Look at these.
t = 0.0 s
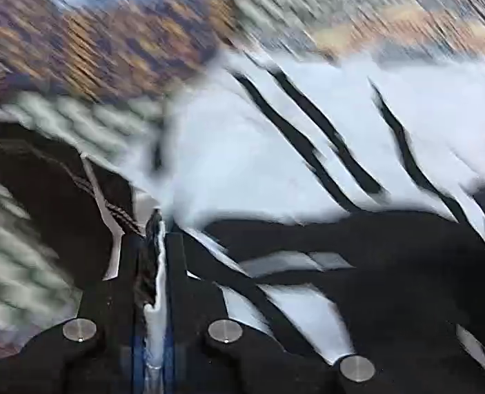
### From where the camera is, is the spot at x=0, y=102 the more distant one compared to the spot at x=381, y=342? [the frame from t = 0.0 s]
Yes

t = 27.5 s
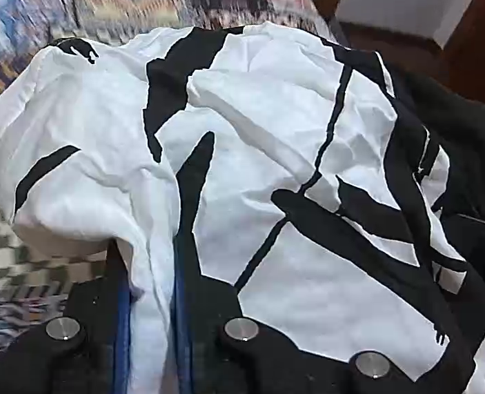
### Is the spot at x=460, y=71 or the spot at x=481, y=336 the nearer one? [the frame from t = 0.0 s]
The spot at x=481, y=336

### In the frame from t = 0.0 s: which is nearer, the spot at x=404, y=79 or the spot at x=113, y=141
The spot at x=404, y=79

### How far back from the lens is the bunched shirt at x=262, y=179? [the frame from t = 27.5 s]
5.4 inches

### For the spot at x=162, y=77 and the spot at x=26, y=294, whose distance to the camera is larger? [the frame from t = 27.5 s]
The spot at x=26, y=294

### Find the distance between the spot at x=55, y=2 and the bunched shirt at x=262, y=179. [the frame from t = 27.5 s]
19.2 inches

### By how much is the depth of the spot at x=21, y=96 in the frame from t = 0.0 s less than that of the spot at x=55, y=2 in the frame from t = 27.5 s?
8.0 inches

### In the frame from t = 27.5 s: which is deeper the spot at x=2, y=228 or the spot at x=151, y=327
The spot at x=2, y=228

